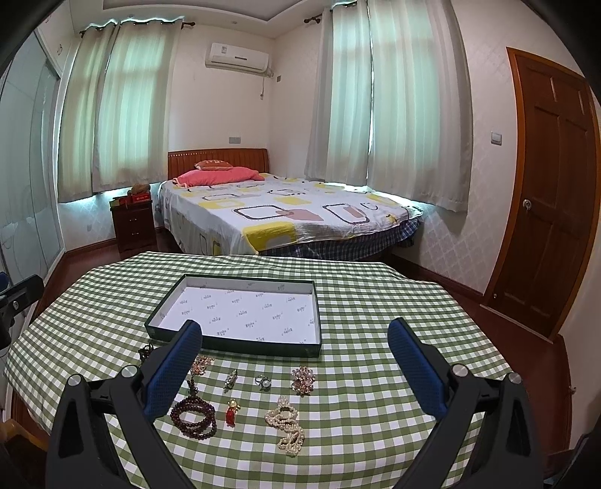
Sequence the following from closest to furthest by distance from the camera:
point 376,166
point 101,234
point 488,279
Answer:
point 488,279
point 376,166
point 101,234

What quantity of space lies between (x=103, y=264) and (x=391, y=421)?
2404mm

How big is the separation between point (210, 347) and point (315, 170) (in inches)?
88.03

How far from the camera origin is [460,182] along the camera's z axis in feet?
4.002

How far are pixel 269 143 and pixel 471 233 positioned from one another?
2.719 meters

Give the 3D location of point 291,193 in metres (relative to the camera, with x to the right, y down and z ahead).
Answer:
(-0.009, -0.454, 1.571)

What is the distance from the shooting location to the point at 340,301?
537 millimetres

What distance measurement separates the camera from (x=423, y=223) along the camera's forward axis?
1.607 m

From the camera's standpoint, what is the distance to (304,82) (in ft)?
7.003

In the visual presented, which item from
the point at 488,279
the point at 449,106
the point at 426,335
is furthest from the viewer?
the point at 488,279

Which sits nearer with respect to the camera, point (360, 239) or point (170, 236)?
point (360, 239)

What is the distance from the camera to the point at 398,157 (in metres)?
1.548

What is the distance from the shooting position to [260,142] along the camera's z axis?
290.7 cm

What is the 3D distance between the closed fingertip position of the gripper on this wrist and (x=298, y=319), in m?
0.350

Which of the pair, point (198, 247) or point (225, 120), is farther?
point (225, 120)

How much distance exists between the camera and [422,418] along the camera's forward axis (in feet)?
0.790

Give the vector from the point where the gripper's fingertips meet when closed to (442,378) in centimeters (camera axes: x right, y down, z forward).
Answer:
(5.4, 0.7, -6.7)

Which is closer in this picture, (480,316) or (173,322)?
(173,322)

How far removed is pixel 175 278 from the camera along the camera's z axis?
592mm

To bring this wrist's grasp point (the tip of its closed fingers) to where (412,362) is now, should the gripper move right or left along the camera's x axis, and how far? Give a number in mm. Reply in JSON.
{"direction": "right", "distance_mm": 50}

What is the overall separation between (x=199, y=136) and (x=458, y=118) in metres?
2.687

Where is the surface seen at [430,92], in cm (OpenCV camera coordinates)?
(104.2, -125.2, 115.5)

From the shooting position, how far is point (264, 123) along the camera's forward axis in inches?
111.06

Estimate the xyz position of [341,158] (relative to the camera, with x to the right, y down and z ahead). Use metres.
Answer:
(0.460, -0.931, 1.984)

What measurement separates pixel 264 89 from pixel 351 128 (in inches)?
66.64

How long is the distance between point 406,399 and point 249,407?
0.241m

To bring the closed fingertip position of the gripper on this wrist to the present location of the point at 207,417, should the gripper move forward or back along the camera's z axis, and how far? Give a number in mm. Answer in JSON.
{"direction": "forward", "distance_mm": 113}
